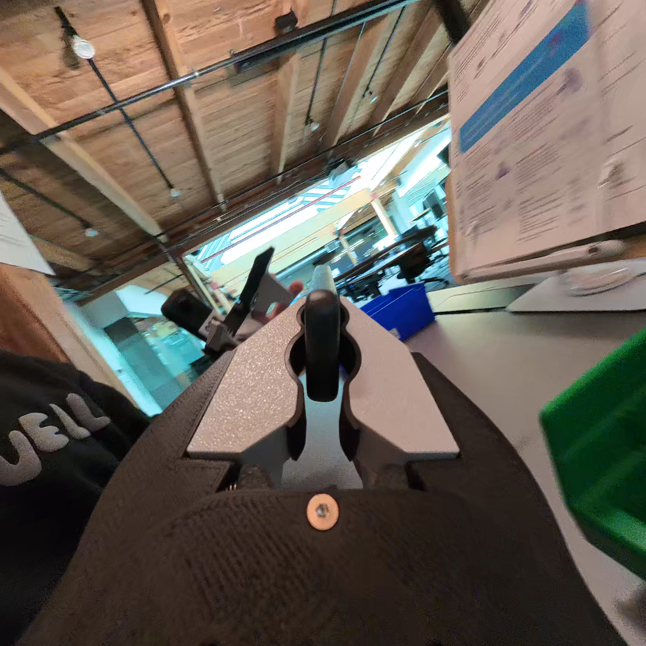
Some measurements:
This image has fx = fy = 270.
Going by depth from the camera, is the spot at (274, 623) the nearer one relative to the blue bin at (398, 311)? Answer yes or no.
Yes
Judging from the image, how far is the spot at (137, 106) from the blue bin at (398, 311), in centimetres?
About 365.6 centimetres
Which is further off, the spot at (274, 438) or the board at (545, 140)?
The board at (545, 140)
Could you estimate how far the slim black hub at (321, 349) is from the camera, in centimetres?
About 9.8 centimetres
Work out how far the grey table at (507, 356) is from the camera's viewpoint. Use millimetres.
About 393 millimetres
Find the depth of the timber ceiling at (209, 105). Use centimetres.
About 322.5 centimetres
